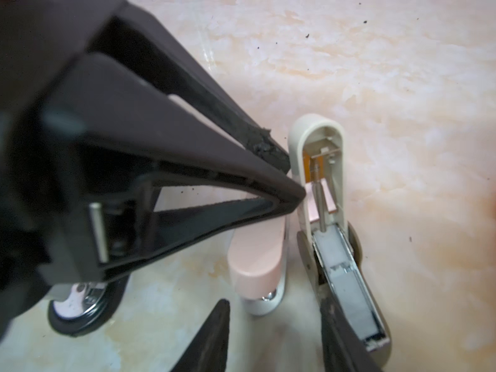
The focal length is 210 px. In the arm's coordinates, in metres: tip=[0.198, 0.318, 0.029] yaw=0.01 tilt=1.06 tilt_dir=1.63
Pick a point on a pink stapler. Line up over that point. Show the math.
Pink stapler: at (256, 258)
Going straight down, the gripper lands at: (274, 315)
Error right in the image: about -0.005 m
Error up in the image: about 0.017 m
Image right, in the arm's axes = (cos(yaw), sin(yaw)) = (cos(0.01), sin(0.01)) = (1.000, 0.010)
Image up, in the arm's axes = (-sin(yaw), cos(yaw)) = (-0.010, 1.000)
Move = error right * image right + error up * image up = -0.005 * (1.000, 0.010) + 0.017 * (-0.010, 1.000) = (-0.005, 0.017) m
New position = tip + move = (0.198, 0.318) + (-0.005, 0.017) = (0.193, 0.335) m
Length of the move = sqrt((-0.005)^2 + 0.017^2) = 0.018 m
Lined up before moving (within 0.02 m)? 0.018 < 0.02, so yes
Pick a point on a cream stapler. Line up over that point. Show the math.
Cream stapler: at (346, 278)
Going straight down, the gripper lands at: (274, 315)
Error right in the image: about 0.036 m
Error up in the image: about 0.013 m
Image right, in the arm's axes = (cos(yaw), sin(yaw)) = (cos(0.01), sin(0.01)) = (1.000, 0.010)
Image up, in the arm's axes = (-sin(yaw), cos(yaw)) = (-0.010, 1.000)
Move = error right * image right + error up * image up = 0.036 * (1.000, 0.010) + 0.013 * (-0.010, 1.000) = (0.036, 0.013) m
New position = tip + move = (0.198, 0.318) + (0.036, 0.013) = (0.234, 0.331) m
Length of the move = sqrt(0.036^2 + 0.013^2) = 0.038 m
Lined up before moving (within 0.02 m)? 0.038 >= 0.02, so no
